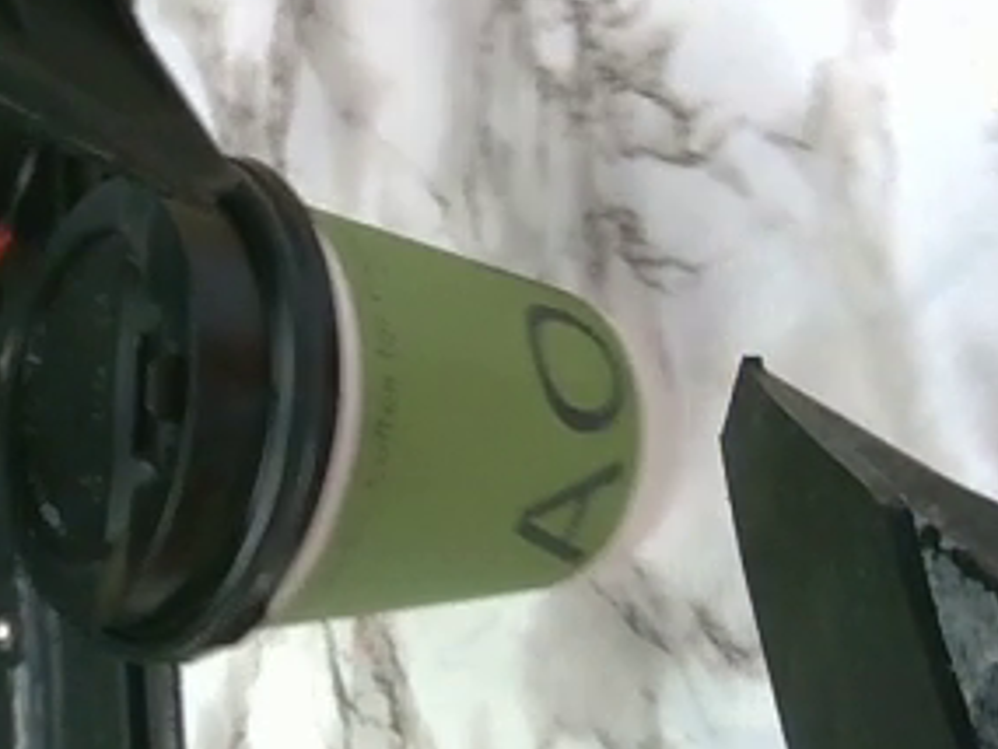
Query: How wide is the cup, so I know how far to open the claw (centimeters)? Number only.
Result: 7.6
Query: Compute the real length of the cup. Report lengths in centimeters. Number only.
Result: 12.4
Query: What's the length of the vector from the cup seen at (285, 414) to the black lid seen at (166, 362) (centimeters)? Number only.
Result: 2.1
